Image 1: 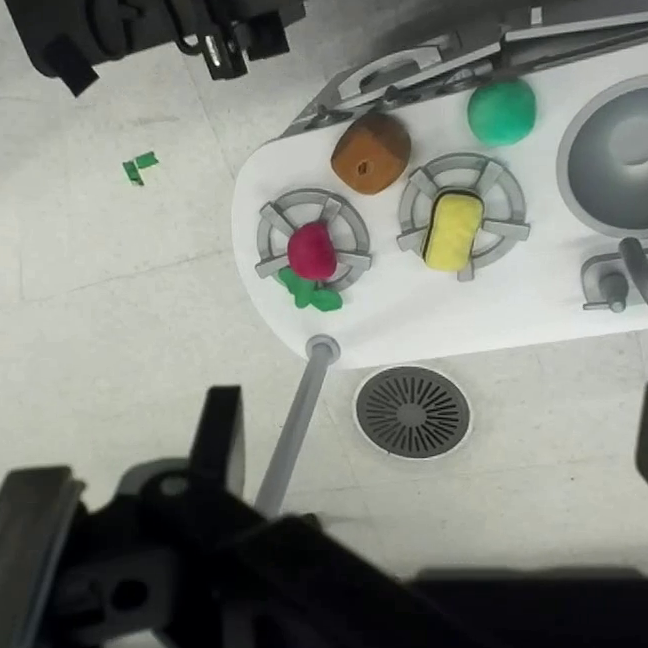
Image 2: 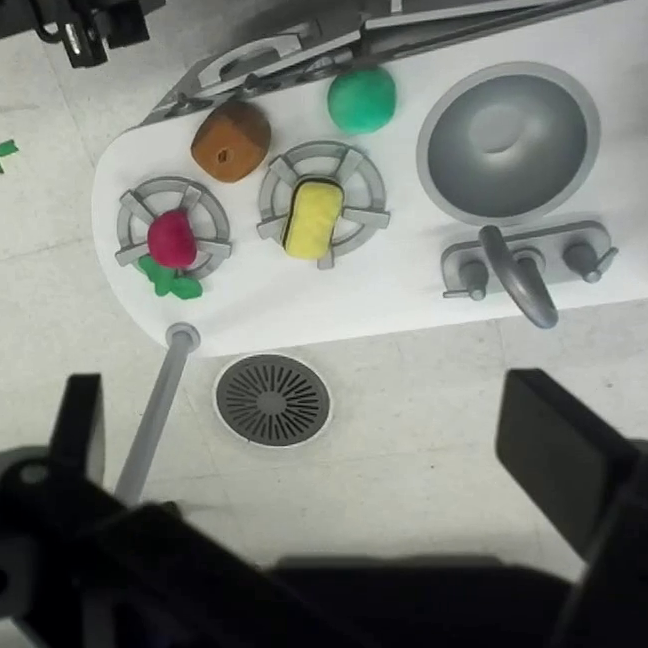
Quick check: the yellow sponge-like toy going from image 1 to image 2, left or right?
left
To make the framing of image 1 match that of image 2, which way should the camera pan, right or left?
right
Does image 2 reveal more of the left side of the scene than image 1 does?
no
